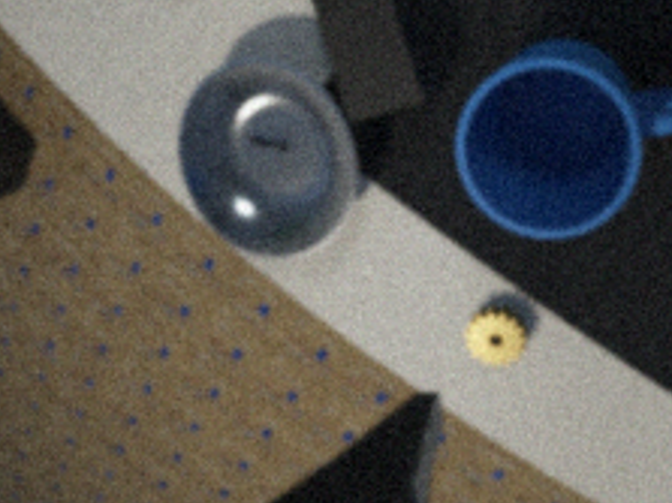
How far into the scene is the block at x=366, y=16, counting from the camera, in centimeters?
~30.3 cm.
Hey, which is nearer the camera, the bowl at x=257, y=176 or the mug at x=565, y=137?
The mug.
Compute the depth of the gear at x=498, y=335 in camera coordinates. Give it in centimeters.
~37.9 cm.
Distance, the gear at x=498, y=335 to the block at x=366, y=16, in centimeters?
~19.2 cm.
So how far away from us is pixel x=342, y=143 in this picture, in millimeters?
~354 mm.
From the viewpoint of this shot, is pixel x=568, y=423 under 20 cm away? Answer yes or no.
No.
